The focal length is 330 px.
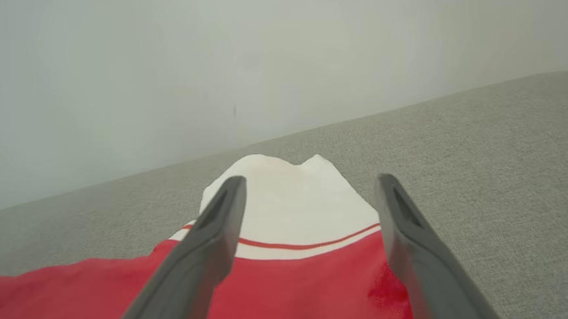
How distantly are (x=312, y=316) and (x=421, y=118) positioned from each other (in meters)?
0.244

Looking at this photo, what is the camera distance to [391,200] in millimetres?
92

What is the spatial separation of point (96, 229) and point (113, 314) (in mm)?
130

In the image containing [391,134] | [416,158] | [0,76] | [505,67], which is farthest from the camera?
[0,76]

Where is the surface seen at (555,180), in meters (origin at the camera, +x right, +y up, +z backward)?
(0.177, -0.013, -0.189)

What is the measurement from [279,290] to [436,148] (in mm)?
177

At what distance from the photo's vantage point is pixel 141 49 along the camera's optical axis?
0.503 meters

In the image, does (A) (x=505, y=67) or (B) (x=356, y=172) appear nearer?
(B) (x=356, y=172)

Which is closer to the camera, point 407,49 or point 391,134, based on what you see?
point 391,134

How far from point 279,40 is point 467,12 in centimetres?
27.1

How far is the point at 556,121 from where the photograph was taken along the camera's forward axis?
0.812 ft

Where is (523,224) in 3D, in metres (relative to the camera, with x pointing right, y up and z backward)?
(0.138, -0.037, -0.169)

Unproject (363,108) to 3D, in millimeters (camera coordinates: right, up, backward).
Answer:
(128, 82, -512)

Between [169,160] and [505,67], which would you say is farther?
[169,160]

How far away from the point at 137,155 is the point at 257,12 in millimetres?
313

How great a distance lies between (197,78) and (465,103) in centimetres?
38.0

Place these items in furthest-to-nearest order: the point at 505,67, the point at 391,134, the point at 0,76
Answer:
the point at 0,76 → the point at 505,67 → the point at 391,134

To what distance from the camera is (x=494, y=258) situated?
0.515 feet

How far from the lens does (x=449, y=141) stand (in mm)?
265

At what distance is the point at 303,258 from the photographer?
18.9cm

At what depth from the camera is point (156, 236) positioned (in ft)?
0.889

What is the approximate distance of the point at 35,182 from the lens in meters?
0.625

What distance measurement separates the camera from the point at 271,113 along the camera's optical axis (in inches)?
20.92
